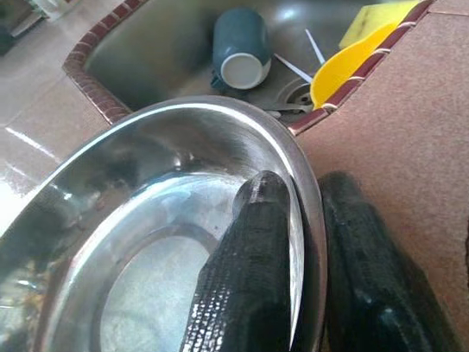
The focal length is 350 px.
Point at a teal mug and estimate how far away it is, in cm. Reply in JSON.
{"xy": [243, 54], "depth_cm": 42.1}
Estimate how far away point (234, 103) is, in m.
0.13
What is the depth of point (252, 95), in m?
0.46
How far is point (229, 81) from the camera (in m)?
0.44
